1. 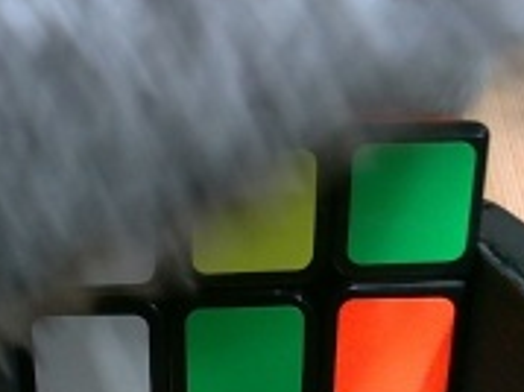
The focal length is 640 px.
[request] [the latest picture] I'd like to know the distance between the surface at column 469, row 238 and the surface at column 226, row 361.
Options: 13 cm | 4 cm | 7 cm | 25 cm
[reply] 4 cm
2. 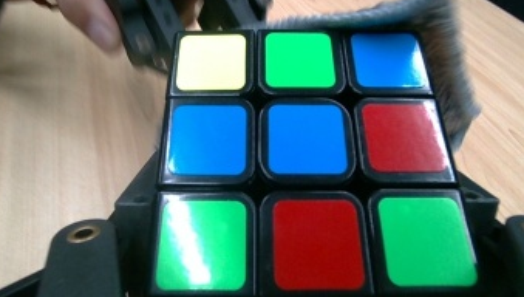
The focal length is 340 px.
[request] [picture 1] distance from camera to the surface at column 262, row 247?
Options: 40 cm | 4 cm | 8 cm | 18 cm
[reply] 8 cm
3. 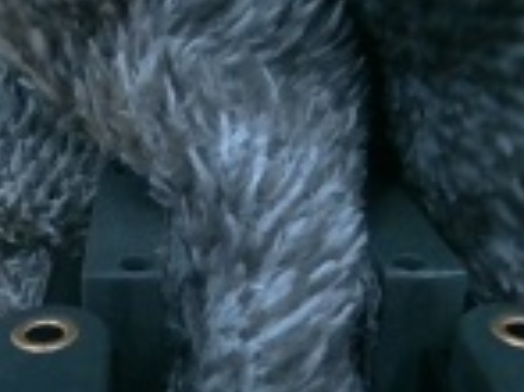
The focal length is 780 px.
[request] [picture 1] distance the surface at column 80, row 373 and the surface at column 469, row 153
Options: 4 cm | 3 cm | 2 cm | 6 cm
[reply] 6 cm
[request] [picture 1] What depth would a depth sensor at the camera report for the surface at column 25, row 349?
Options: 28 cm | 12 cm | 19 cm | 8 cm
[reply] 8 cm
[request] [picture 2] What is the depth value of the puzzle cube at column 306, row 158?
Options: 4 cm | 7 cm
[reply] 7 cm
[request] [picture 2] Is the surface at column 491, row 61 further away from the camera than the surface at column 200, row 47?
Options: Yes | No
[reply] Yes
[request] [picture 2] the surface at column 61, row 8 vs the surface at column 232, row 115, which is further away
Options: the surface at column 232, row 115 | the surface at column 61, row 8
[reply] the surface at column 61, row 8
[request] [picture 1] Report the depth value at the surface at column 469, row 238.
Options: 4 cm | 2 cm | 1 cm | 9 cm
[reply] 9 cm
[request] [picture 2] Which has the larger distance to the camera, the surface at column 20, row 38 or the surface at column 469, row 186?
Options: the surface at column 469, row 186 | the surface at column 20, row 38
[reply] the surface at column 20, row 38
